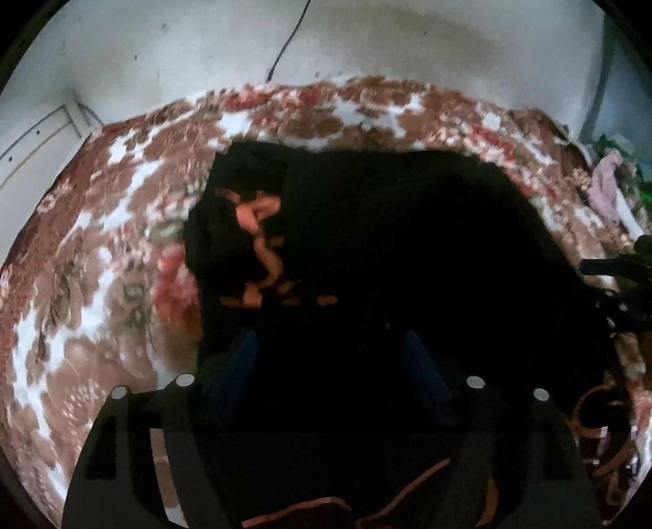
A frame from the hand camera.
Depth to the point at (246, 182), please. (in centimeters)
23.5 cm
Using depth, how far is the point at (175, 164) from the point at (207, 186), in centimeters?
24.2 cm
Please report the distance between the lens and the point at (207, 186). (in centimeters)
22.9 cm
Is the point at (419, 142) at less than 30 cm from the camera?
no
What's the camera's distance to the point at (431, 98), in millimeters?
551 mm
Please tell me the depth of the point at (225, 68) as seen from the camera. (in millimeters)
505 mm
